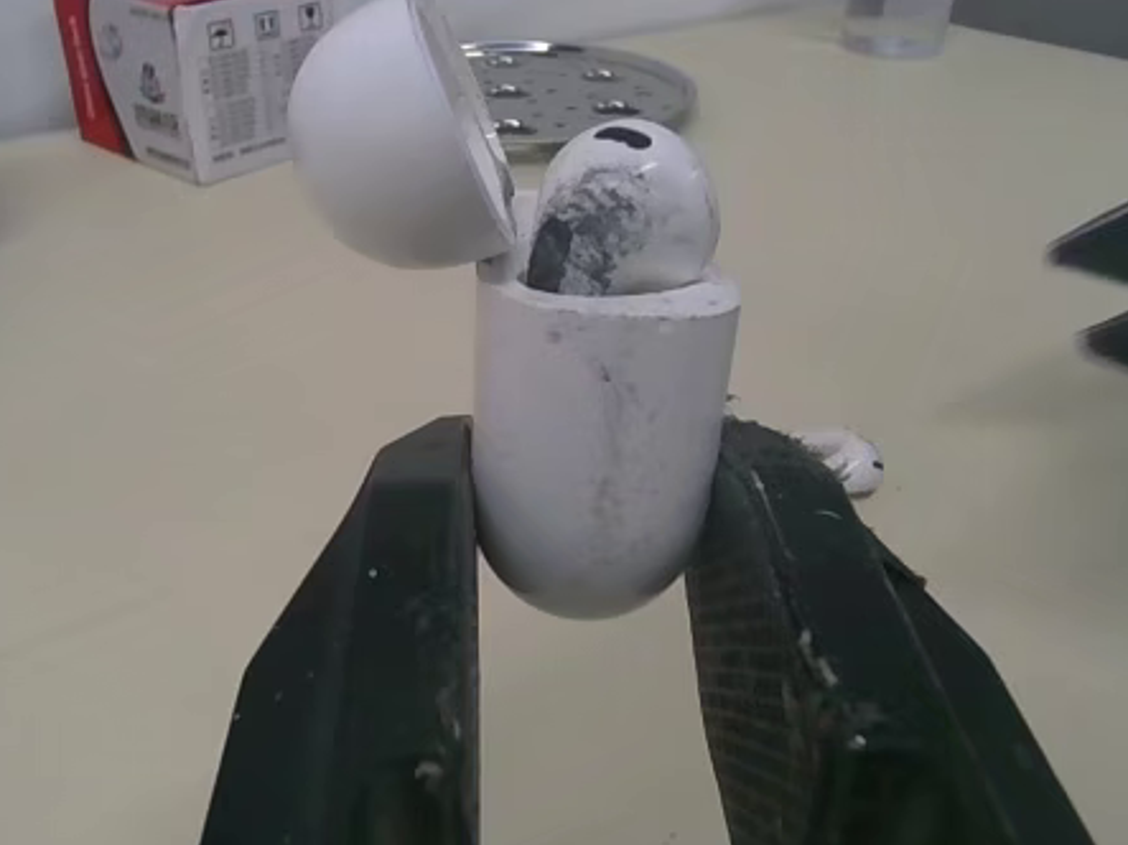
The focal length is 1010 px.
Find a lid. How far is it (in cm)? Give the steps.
Position in the image: (398, 156)
Opposite edges: (346, 16), (440, 267)
Size in pixels = √((440 - 346)² + (267 - 16)²) = 268 px
True size ≈ 2.0 cm
Distance = focal length · true size / size in pixels = 1010 · 2.0 / 268 = 7.5 cm
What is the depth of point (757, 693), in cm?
6.9
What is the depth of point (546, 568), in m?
0.081
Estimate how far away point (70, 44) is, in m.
0.535
